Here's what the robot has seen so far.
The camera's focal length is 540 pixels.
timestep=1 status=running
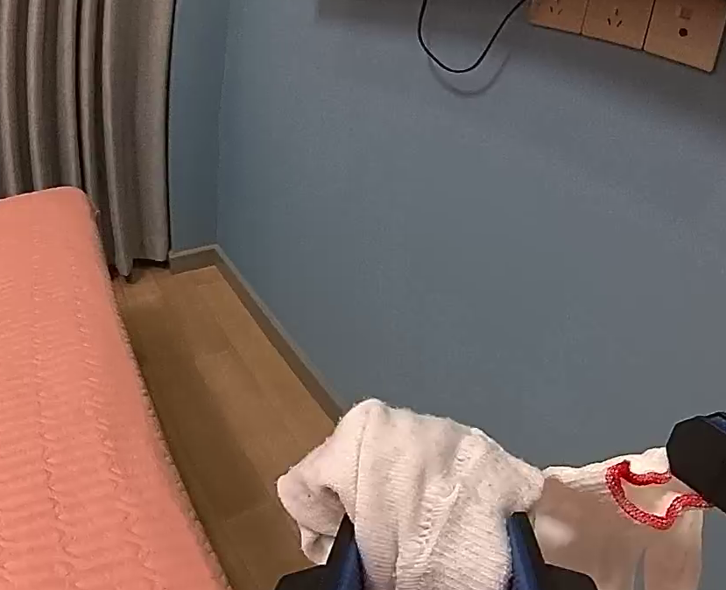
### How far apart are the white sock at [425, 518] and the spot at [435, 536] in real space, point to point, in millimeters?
Roughly 4 mm

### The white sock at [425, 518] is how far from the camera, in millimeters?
Roughly 98 mm

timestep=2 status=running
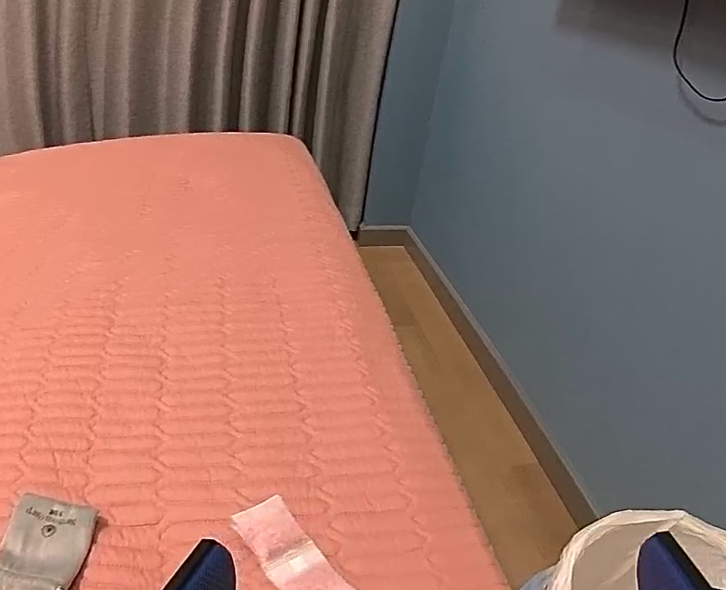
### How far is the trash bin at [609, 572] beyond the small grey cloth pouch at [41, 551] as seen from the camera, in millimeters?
Roughly 86 mm

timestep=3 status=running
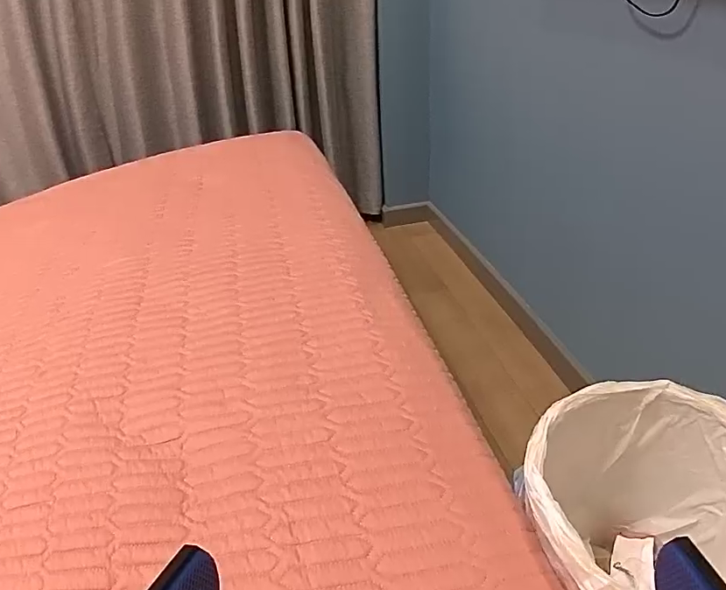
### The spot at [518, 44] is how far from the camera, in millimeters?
Roughly 1136 mm

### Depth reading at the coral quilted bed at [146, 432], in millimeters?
Roughly 456 mm

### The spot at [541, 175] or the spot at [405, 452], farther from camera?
The spot at [541, 175]

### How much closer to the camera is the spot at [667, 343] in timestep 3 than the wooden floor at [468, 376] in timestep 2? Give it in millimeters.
500 mm

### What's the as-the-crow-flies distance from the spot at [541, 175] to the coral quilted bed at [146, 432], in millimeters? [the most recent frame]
Roughly 1021 mm

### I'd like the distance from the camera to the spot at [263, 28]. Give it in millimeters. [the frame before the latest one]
Roughly 1434 mm

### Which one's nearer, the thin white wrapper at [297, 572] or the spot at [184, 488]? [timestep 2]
The thin white wrapper at [297, 572]

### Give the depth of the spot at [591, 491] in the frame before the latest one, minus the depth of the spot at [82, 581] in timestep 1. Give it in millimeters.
584 mm

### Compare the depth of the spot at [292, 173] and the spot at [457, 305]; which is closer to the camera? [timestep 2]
The spot at [292, 173]

